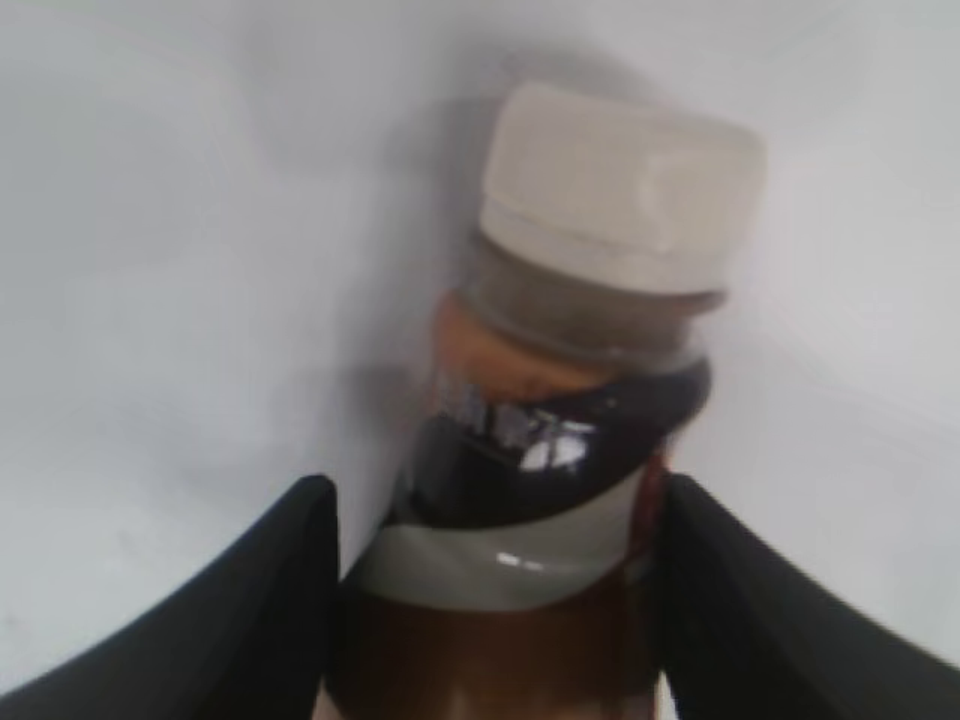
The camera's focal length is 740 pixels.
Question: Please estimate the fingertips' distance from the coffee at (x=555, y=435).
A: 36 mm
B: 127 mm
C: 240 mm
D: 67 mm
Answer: A

